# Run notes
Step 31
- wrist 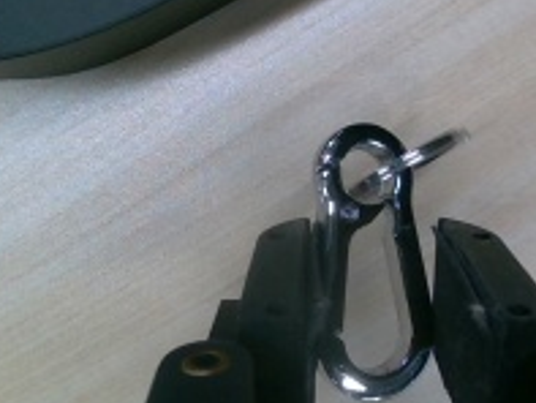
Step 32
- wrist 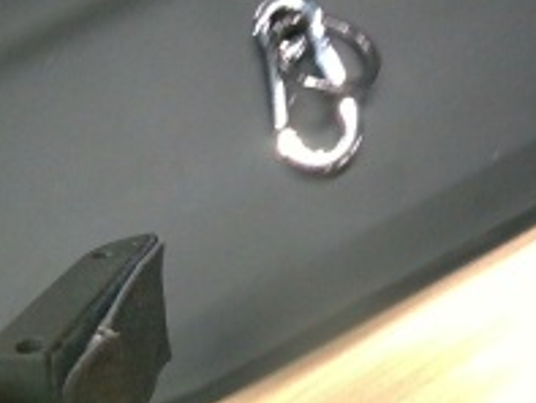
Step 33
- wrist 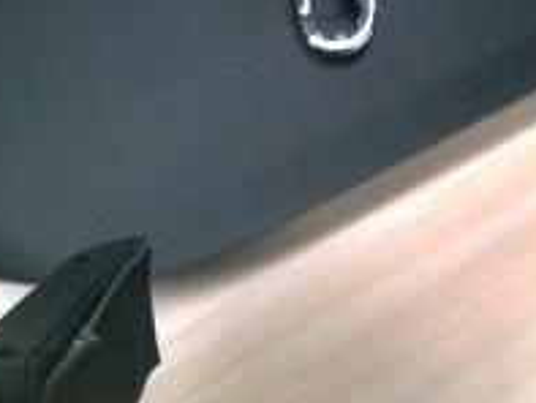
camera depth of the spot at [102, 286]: 83 mm.
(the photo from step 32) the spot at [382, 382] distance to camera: 153 mm.
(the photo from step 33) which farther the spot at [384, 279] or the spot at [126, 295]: The spot at [384, 279].
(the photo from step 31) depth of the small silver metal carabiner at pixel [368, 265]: 132 mm.
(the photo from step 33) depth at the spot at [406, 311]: 168 mm.
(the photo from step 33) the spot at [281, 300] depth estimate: 166 mm.
